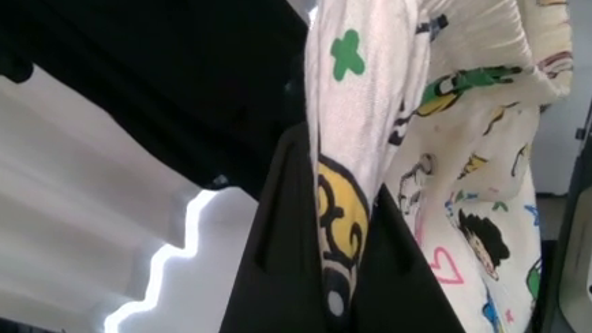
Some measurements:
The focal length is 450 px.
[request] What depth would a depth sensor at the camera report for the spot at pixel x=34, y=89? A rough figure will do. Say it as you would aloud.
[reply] one thousand four millimetres
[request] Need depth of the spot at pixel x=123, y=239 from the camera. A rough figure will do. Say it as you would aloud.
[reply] one thousand three hundred twenty-six millimetres
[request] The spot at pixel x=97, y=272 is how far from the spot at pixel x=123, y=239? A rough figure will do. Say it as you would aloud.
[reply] one hundred sixteen millimetres
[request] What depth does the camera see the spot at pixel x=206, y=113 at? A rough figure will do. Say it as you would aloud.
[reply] five hundred sixty-eight millimetres
